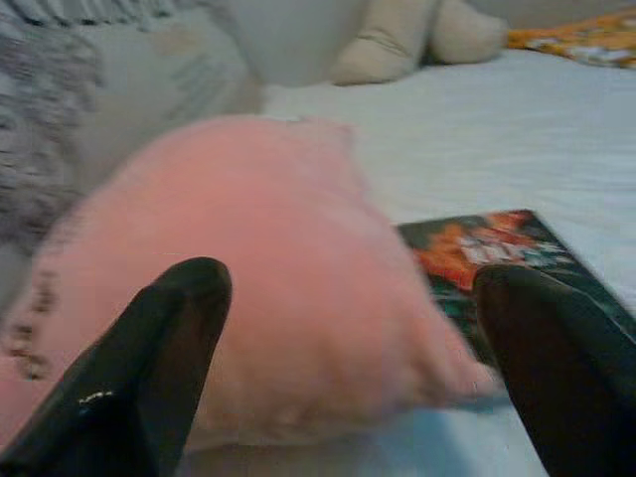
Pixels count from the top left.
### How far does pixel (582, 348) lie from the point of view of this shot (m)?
About 0.065 meters.

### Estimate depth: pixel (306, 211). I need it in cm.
About 24.3 centimeters.

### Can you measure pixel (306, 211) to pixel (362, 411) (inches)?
About 4.5 inches.

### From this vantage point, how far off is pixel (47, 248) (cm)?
About 24.8 centimeters.

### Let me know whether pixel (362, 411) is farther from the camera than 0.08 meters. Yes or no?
Yes.

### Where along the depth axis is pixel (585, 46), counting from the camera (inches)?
About 40.8 inches.

